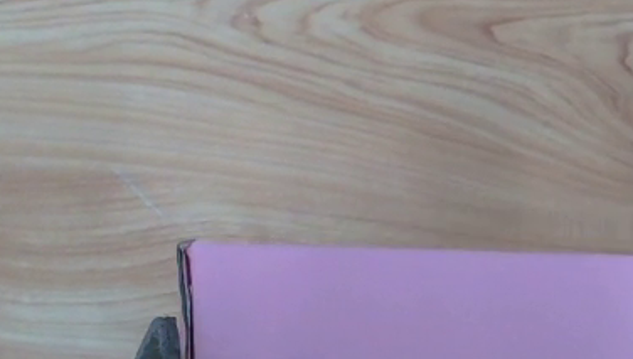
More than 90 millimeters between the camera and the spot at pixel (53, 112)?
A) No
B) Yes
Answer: B)
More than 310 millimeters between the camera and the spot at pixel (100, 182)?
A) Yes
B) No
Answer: B)
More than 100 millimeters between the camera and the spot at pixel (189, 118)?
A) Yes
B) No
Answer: A)
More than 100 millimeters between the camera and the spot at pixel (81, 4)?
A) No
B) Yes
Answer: B)
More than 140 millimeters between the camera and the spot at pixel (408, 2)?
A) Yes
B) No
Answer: A)
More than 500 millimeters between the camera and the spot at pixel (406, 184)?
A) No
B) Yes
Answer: A)
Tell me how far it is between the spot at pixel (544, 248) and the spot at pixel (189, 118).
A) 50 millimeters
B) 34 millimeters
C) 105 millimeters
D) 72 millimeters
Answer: C)
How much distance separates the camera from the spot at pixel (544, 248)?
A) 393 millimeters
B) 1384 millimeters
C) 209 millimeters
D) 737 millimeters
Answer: C)
